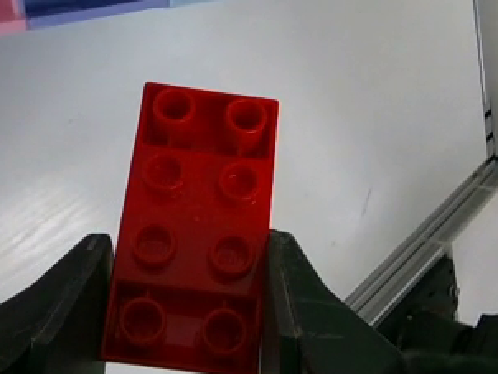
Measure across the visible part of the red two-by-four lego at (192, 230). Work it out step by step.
Real size ≈ 3.1 cm
Endpoints: (121, 220), (268, 241)
Size in pixels = √((268 − 121)² + (241 − 220)²) = 148 px
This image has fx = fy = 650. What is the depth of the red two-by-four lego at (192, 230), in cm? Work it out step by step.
Distance = focal length × real size / size in pixels = 650 × 3.1 / 148 = 13.6 cm
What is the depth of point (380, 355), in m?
0.084
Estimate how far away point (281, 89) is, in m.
0.482
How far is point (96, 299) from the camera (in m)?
0.112
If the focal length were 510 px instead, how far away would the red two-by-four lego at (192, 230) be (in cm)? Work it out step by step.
Distance = focal length × real size / size in pixels = 510 × 3.1 / 148 = 10.7 cm
